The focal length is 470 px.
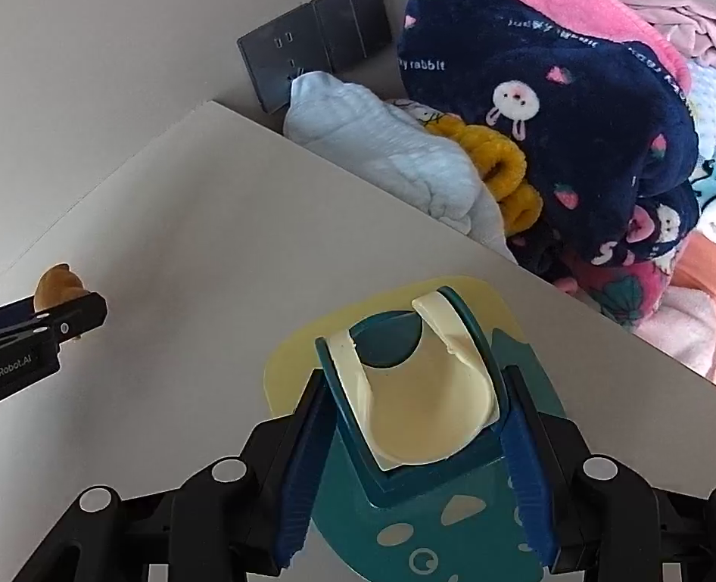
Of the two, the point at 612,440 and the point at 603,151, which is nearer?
the point at 612,440

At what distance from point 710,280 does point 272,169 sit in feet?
1.680

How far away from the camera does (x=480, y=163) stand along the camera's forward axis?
328 mm

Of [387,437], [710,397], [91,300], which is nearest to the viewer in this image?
[387,437]

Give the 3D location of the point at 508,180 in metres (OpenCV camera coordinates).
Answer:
(0.112, -0.083, 0.329)

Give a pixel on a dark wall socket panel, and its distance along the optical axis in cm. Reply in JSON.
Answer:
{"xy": [318, 38], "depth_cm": 40.9}

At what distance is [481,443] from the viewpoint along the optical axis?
11.6cm

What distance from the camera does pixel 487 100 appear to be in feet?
1.174

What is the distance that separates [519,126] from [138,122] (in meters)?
0.318

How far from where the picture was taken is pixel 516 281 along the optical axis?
0.208 metres

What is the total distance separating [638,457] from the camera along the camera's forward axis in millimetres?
150

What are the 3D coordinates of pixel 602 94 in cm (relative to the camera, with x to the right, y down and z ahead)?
(18.6, -15.1, 29.9)

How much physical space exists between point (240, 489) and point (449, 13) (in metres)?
0.425

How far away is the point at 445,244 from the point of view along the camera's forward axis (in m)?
0.230

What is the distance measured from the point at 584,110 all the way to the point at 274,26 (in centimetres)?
28.2

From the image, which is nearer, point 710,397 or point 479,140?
point 710,397

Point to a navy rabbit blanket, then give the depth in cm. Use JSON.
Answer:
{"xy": [552, 98], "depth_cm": 31.7}

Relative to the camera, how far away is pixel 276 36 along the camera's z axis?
381 millimetres

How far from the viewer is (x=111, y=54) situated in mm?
296
